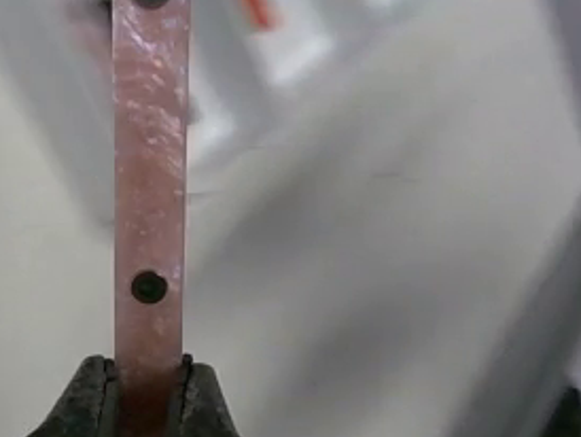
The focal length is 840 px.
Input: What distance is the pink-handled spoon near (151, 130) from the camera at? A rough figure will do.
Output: 13 cm
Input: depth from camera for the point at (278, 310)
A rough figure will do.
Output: 38 cm
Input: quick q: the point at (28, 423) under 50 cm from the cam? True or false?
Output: true
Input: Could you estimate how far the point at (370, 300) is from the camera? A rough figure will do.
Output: 44 cm
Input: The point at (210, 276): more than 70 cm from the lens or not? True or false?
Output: false
